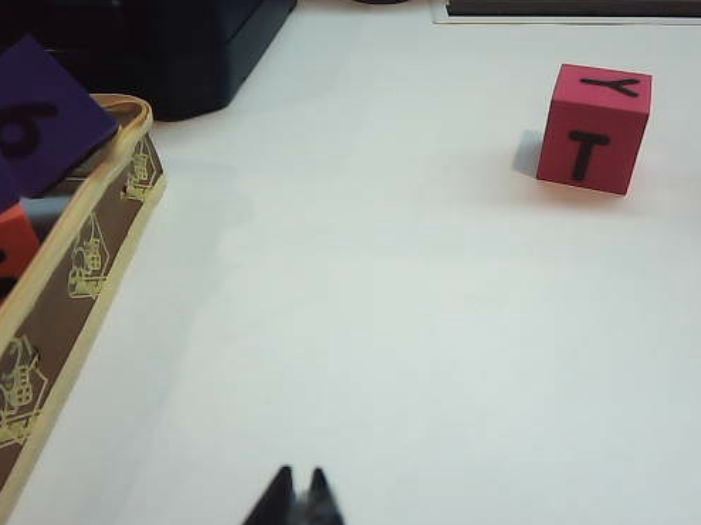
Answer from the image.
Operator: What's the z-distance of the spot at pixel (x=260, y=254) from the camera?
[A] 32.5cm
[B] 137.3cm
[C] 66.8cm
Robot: [A]
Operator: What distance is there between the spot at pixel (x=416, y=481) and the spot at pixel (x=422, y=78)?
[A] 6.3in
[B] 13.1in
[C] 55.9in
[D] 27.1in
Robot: [B]
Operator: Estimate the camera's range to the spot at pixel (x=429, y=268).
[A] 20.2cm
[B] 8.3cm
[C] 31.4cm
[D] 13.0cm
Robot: [C]
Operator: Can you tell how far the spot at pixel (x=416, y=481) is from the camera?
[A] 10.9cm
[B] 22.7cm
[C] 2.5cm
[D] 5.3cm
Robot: [B]
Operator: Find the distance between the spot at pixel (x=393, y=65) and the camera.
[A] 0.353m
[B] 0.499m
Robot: [B]
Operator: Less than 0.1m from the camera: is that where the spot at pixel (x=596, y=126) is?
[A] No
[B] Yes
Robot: [A]
